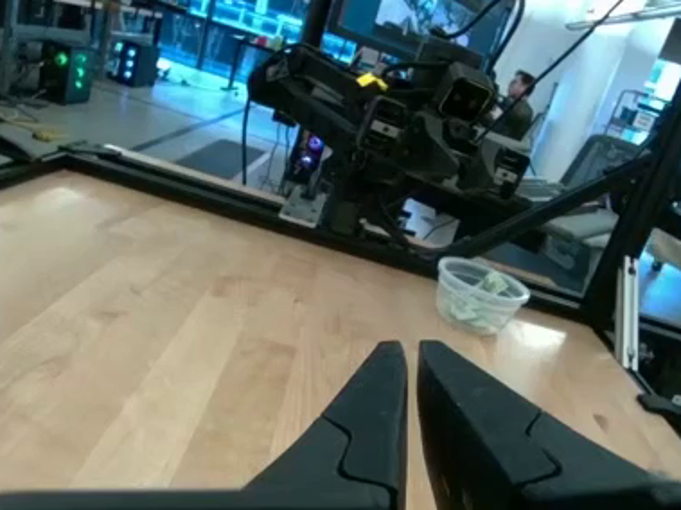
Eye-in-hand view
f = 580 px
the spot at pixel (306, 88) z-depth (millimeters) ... 829
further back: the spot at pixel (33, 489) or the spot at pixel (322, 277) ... spot at pixel (322, 277)
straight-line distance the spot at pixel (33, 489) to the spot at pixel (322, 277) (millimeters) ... 404
